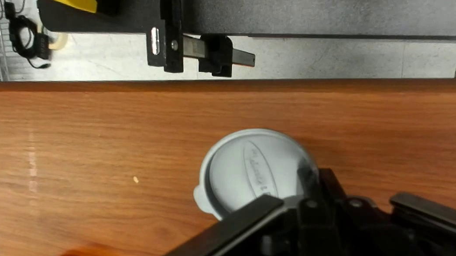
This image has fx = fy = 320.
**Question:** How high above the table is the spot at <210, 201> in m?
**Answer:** 0.049 metres

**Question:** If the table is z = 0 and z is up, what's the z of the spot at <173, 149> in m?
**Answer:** 0.000 metres

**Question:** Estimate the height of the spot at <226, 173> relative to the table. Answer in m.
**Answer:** 0.042 metres

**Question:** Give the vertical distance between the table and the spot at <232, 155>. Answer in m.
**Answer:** 0.043 metres

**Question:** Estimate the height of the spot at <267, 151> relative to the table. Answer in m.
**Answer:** 0.042 metres

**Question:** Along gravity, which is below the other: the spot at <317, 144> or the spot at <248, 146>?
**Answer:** The spot at <317, 144>

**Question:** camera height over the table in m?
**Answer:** 0.213 metres

